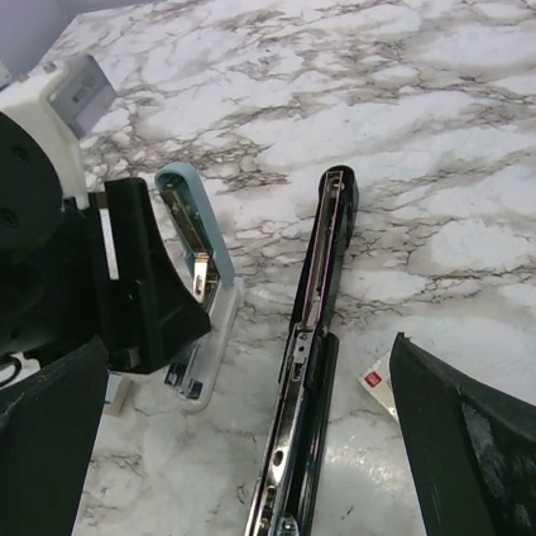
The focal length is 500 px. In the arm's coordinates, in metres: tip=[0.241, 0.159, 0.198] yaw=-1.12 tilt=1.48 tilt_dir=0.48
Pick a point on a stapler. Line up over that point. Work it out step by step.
Stapler: pixel (296, 416)
Where the gripper would land: (373, 490)
Error right in the image: about -0.035 m
Error up in the image: about 0.042 m
Image right, in the arm's axes = (cos(yaw), sin(yaw)) = (cos(-1.12), sin(-1.12)) = (0.436, -0.900)
Image up, in the arm's axes = (-sin(yaw), cos(yaw)) = (0.900, 0.436)
Move = error right * image right + error up * image up = -0.035 * (0.436, -0.900) + 0.042 * (0.900, 0.436) = (0.023, 0.050) m
New position = tip + move = (0.241, 0.159) + (0.023, 0.050) = (0.264, 0.209) m
Length of the move = sqrt(0.023^2 + 0.050^2) = 0.055 m
Lined up before moving (within 0.02 m)? 0.055 >= 0.02, so no
